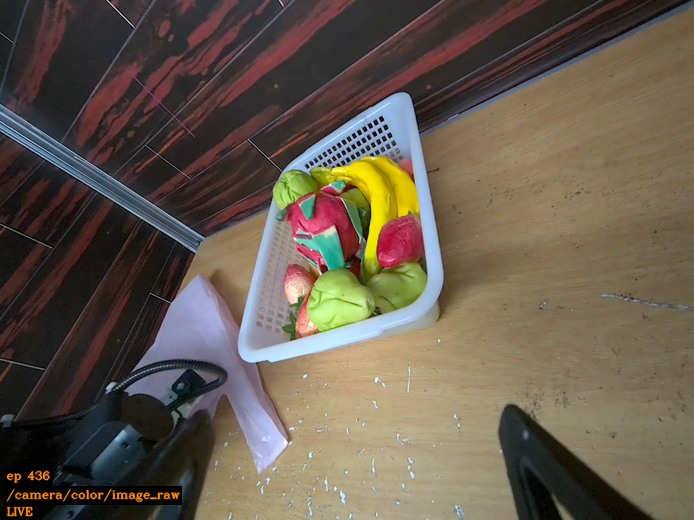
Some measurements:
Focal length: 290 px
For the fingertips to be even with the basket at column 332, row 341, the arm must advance 15.1 cm.
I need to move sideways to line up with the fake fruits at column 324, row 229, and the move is 3.1 cm to the left.
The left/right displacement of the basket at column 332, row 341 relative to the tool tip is 1.7 cm to the left.
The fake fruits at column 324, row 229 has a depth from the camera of 35.4 cm.
